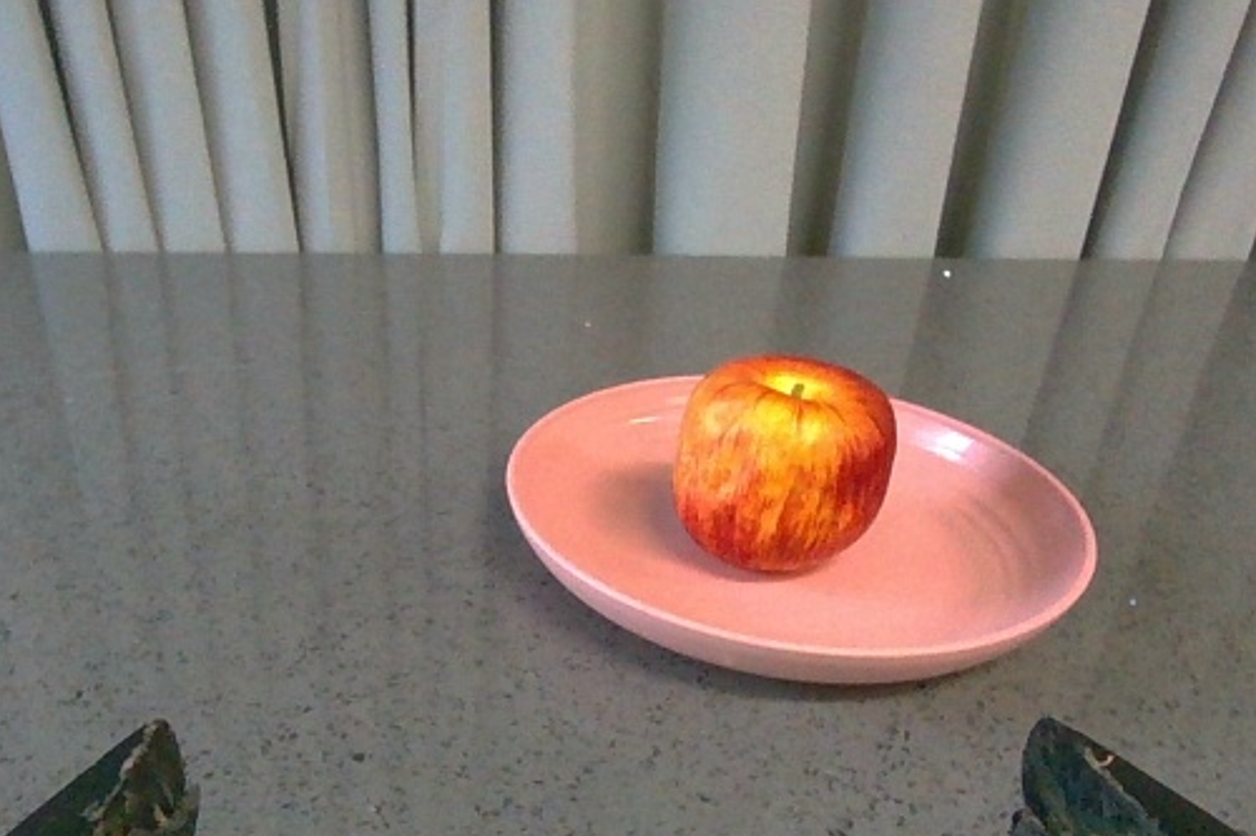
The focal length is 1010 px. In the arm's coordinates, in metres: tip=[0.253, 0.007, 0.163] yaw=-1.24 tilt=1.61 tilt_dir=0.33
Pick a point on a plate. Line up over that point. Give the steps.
Plate: pixel (973, 586)
Going straight down, the gripper lands: below the image
Offset right in the image: about 0.154 m
Offset up in the image: about 0.205 m
Image right, in the arm's axes = (cos(yaw), sin(yaw)) = (cos(-1.24), sin(-1.24)) = (0.325, -0.946)
Image up, in the arm's axes = (-sin(yaw), cos(yaw)) = (0.946, 0.325)
Move = offset right * image right + offset up * image up = 0.154 * (0.325, -0.946) + 0.205 * (0.946, 0.325) = (0.244, -0.079) m
Goal = tip + move = (0.253, 0.007) + (0.244, -0.079) = (0.497, -0.072) m
Length of the move = sqrt(0.244^2 + (-0.079)^2) = 0.256 m
Lined up before moving (within 0.02 m)? 0.256 >= 0.02, so no
